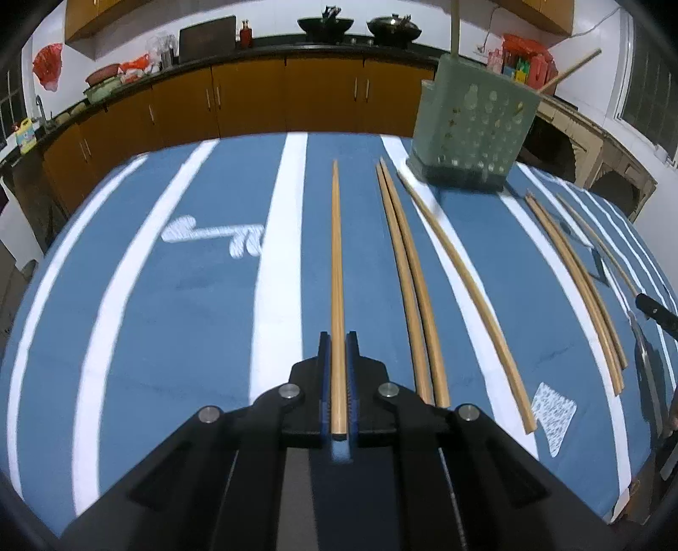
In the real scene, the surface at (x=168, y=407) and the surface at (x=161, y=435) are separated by 0.7 inches, point to point.
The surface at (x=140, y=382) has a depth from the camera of 4.4 inches.
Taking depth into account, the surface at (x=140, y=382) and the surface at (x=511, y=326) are 9.6 inches apart.
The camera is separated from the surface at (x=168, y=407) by 4.2 inches.
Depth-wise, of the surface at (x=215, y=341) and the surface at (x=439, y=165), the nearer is the surface at (x=215, y=341).
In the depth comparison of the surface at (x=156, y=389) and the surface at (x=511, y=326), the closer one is the surface at (x=156, y=389).
